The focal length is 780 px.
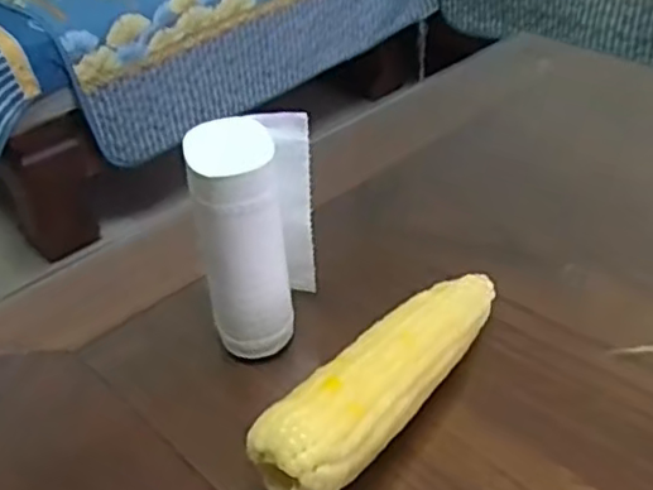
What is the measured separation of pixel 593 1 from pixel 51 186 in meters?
1.01

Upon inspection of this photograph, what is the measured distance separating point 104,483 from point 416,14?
4.687 ft

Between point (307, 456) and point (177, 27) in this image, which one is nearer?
point (307, 456)

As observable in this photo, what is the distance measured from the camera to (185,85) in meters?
1.37

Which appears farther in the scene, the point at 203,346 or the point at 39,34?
the point at 39,34

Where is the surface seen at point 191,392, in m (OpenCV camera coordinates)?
(-0.087, 0.094, 0.496)

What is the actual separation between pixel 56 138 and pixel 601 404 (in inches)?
41.74

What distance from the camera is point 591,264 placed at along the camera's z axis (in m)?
0.57

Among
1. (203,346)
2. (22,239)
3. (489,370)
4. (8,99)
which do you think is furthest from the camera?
(22,239)

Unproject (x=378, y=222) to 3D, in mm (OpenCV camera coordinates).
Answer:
(40, -17, 598)

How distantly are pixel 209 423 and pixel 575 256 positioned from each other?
296 mm

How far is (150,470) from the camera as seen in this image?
0.45 m

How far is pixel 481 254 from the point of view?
580mm

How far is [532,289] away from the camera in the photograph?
549 mm

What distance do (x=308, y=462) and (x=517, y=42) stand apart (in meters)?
0.66

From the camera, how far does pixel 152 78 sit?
1.32 meters

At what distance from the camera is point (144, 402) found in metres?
0.49

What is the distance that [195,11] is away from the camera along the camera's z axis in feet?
4.29

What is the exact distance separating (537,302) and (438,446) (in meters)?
0.14

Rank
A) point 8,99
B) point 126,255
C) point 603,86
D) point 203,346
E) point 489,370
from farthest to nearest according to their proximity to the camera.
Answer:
point 8,99 → point 603,86 → point 126,255 → point 203,346 → point 489,370

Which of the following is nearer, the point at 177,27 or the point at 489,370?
the point at 489,370

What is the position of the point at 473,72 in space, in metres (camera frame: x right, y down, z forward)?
(0.157, -0.184, 0.834)

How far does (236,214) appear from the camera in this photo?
440 mm
